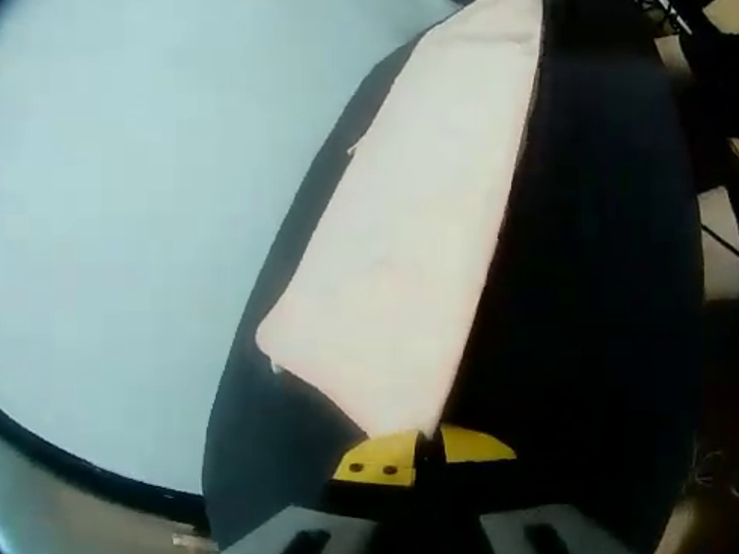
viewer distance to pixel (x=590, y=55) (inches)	7.5
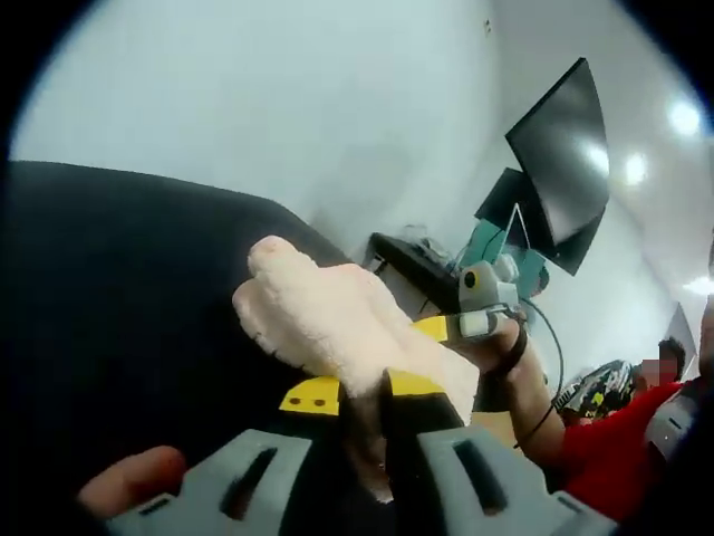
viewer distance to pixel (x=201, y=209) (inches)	13.8
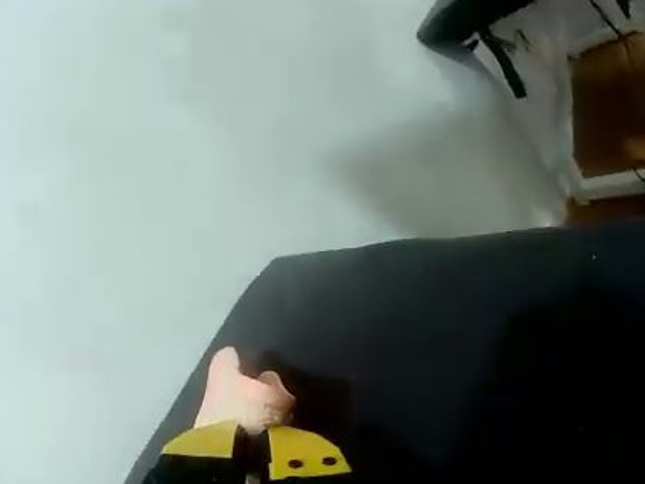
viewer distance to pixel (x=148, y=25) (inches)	16.2
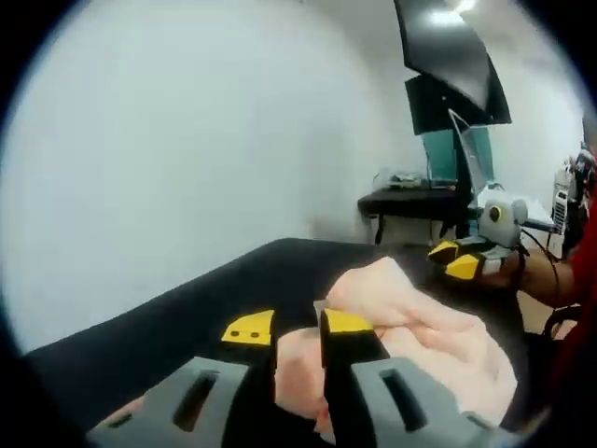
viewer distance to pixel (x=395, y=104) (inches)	61.3
